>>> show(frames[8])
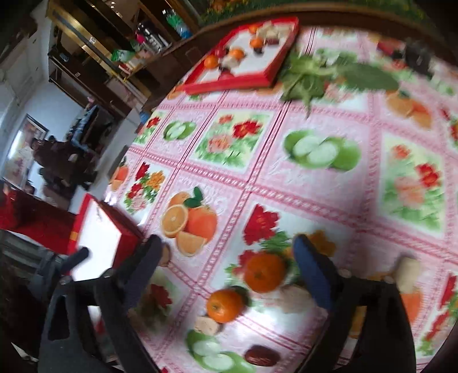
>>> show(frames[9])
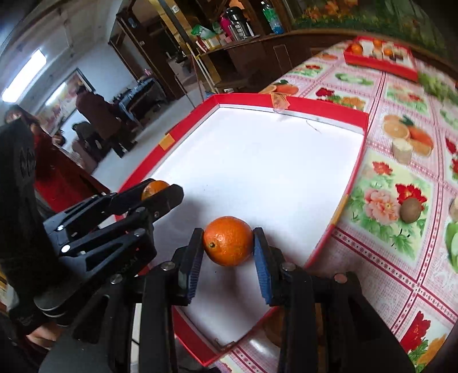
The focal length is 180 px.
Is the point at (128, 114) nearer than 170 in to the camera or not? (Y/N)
Y

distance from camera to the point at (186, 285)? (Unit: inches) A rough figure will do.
3 in

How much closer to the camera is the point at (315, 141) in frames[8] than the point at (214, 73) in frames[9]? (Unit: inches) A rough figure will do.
60 in

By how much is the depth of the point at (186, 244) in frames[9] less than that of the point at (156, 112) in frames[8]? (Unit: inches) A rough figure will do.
9 in

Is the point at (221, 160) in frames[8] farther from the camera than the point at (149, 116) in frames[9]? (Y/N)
N

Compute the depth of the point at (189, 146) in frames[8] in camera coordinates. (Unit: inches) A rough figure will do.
10 in

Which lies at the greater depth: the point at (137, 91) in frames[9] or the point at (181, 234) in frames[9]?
the point at (137, 91) in frames[9]

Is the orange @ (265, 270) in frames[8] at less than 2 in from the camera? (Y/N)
N

